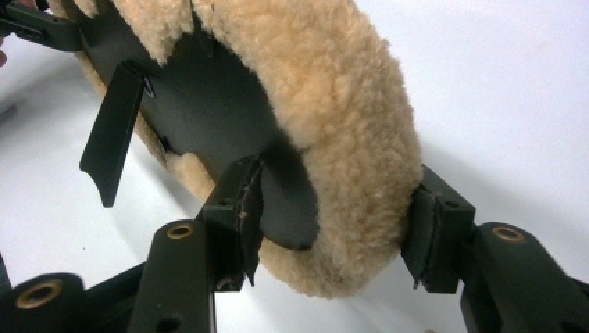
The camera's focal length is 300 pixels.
Of pixel <224, 251> and pixel <473, 125>, the one with the larger depth is pixel <473, 125>.
Relative to the camera, pixel <296, 254> sits at a depth of 12.8cm.
The distance from the camera to pixel <289, 218> comes out to 11.7cm.
The straight-line distance between pixel <341, 242> and pixel <548, 21> is 24.2cm.
In this image, the depth of pixel <341, 242> is roughly 8.7cm.
In the real scene, pixel <473, 125> and pixel <289, 218> are separated by 14.3cm, point to point.
The distance from pixel <378, 75> to pixel <296, 254> is 8.5cm.
